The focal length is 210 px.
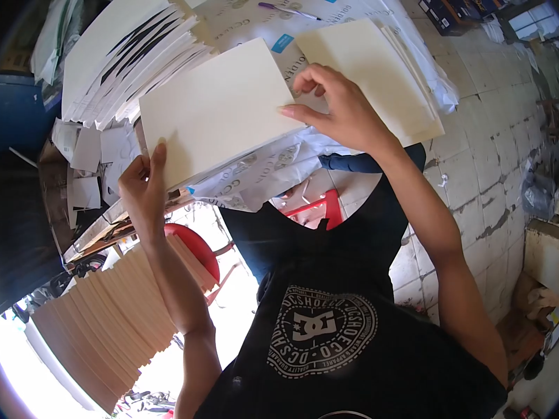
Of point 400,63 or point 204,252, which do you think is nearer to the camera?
point 400,63

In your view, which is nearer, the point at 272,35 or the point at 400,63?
the point at 400,63

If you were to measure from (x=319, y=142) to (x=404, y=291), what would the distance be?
119.6 centimetres

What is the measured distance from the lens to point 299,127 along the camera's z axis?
0.25 m

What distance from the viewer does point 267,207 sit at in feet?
1.83

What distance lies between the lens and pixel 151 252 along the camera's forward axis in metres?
0.25

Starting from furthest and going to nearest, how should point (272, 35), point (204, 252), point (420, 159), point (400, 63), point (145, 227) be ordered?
1. point (204, 252)
2. point (420, 159)
3. point (272, 35)
4. point (400, 63)
5. point (145, 227)

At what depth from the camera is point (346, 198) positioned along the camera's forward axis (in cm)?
101.6

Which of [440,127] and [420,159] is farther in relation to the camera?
[420,159]

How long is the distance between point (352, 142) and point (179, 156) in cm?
22.1

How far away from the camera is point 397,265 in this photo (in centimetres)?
106.7

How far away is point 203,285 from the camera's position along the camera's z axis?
57.6 centimetres

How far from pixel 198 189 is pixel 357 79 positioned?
0.36m

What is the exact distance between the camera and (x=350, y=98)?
0.659 feet

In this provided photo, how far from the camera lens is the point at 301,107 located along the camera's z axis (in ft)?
0.75

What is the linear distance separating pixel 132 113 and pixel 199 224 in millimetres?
861

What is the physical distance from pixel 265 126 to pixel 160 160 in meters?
0.15

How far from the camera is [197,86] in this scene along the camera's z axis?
0.25 metres

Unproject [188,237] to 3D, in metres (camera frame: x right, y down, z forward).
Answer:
(-0.285, 0.089, 0.627)

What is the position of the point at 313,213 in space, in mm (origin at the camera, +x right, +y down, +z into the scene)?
(167, 19, 1041)

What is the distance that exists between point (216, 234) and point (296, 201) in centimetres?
46.3

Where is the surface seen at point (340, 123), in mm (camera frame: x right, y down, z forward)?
(65, -94, 213)

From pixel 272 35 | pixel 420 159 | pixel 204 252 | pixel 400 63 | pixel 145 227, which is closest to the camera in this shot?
pixel 145 227
